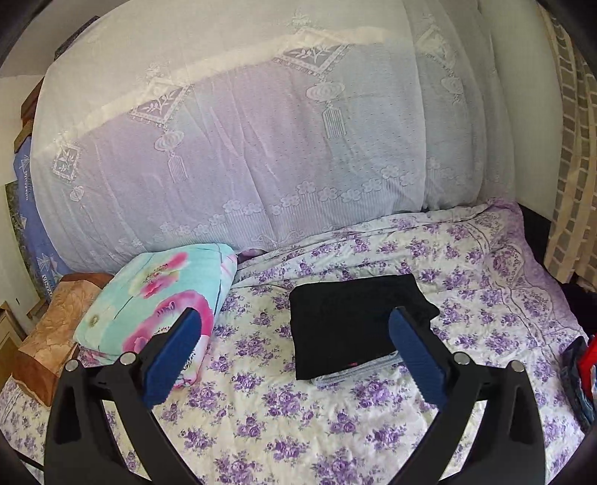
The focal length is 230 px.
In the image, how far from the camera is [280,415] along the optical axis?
32.6cm

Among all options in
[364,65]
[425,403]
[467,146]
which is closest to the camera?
[425,403]

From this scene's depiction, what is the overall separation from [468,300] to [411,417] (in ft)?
1.173

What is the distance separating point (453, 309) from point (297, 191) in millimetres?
519

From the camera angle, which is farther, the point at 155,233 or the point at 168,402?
the point at 155,233

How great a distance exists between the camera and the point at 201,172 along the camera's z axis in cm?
57.2

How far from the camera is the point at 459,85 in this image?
0.447 meters

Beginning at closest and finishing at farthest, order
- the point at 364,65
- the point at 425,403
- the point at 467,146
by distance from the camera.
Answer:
the point at 425,403
the point at 364,65
the point at 467,146

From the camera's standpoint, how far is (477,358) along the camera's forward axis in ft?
1.088

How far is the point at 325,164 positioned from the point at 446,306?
1.590ft

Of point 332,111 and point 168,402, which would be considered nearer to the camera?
point 168,402

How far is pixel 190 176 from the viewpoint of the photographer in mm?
573

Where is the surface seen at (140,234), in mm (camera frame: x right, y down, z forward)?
(-514, -29, 630)

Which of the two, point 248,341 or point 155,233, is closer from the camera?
point 248,341

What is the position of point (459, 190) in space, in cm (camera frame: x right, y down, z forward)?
(51.9, -16.8, 60.0)

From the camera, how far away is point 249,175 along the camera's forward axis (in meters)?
0.595

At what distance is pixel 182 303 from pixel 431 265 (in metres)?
0.617

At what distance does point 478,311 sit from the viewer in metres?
0.440

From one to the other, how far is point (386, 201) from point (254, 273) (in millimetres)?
427

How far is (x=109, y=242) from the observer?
0.616m

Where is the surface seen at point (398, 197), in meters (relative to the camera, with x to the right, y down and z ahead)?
(0.280, -0.126, 0.599)

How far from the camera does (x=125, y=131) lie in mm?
471

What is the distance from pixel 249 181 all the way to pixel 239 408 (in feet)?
1.779
